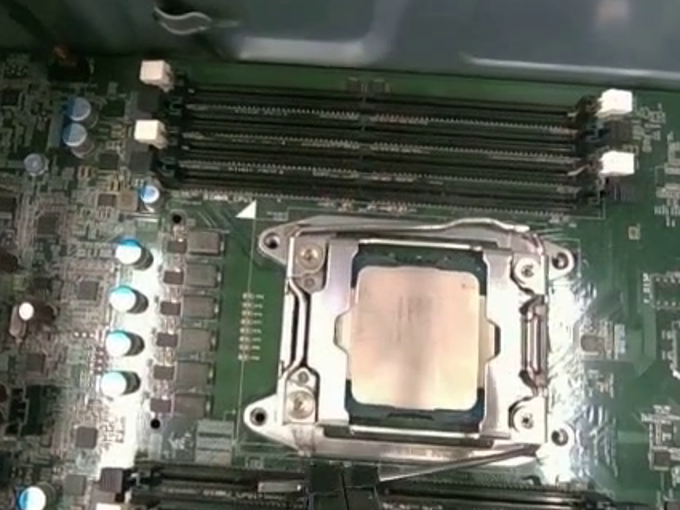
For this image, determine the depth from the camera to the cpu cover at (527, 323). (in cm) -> 20 centimetres
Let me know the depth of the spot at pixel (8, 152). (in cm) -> 21 centimetres
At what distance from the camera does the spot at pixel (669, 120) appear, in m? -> 0.22 metres
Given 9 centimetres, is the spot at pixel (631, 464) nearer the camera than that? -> nope
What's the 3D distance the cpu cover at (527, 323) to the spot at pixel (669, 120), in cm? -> 9 centimetres
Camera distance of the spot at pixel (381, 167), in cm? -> 21 centimetres
